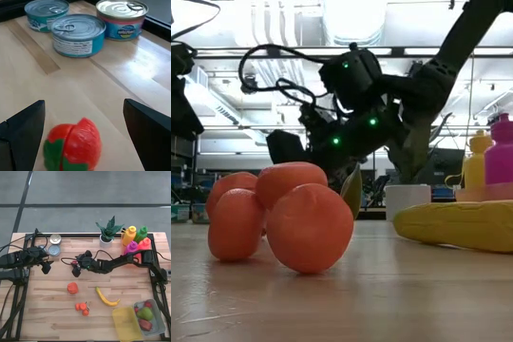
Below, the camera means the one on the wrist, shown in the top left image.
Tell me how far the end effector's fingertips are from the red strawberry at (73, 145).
Looks like 2.9 cm.
